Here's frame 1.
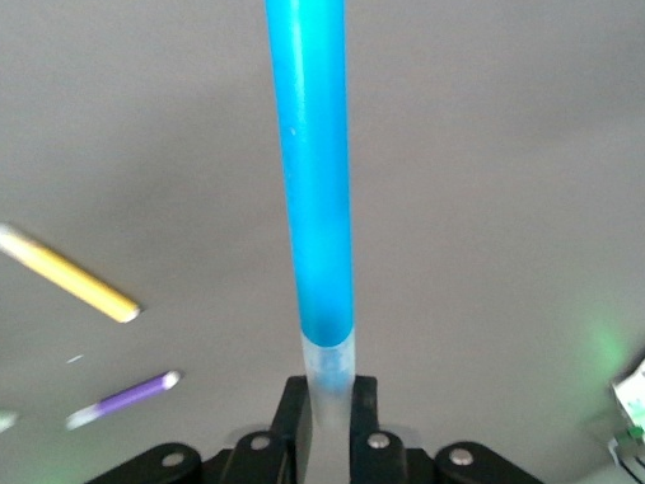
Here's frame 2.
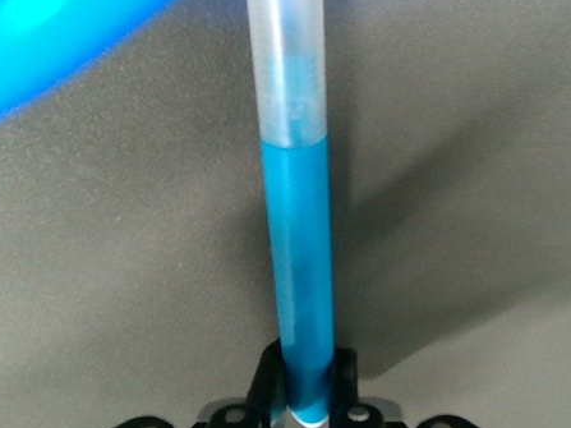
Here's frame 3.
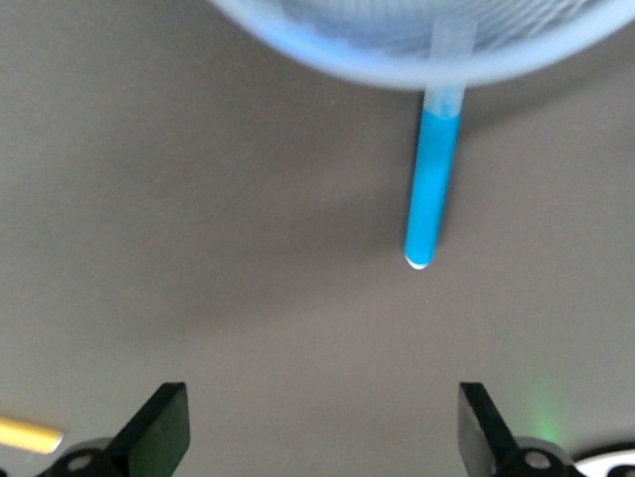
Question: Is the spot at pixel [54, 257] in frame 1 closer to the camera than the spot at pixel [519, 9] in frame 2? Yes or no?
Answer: No.

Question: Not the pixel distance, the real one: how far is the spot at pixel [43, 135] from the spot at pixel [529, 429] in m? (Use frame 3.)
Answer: 0.469

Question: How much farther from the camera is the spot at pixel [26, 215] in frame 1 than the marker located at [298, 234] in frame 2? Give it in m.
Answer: 0.282

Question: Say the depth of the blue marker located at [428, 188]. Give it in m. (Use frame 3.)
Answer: 0.218

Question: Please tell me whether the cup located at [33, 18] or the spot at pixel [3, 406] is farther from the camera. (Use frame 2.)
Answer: spot at pixel [3, 406]

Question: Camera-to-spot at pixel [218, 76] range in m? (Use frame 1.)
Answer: 0.344

